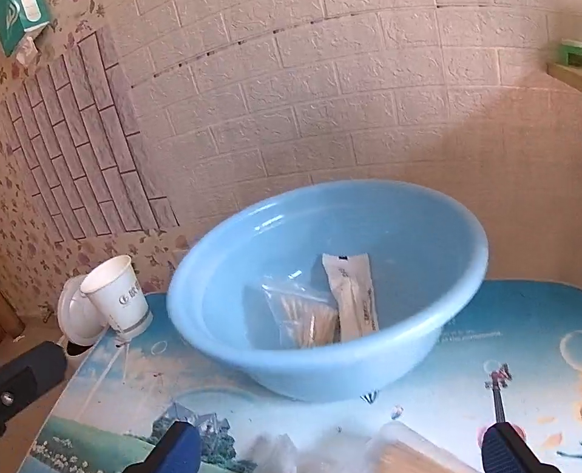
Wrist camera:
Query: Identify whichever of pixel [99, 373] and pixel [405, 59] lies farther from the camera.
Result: pixel [405, 59]
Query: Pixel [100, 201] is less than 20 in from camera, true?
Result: No
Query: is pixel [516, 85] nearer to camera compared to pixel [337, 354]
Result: No
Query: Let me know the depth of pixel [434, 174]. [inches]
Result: 27.4
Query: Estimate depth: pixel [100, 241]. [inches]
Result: 45.0
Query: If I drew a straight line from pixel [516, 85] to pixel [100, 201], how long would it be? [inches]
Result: 43.4
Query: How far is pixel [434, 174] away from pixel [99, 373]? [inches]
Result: 26.2
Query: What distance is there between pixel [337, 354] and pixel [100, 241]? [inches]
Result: 46.1
